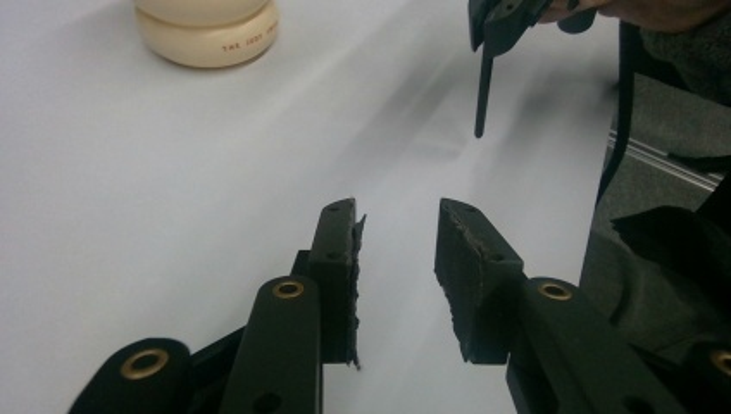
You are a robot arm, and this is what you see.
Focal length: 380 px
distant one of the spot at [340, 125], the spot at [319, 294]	the spot at [340, 125]
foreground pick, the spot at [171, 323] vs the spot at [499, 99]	the spot at [171, 323]
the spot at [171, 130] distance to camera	244 millimeters
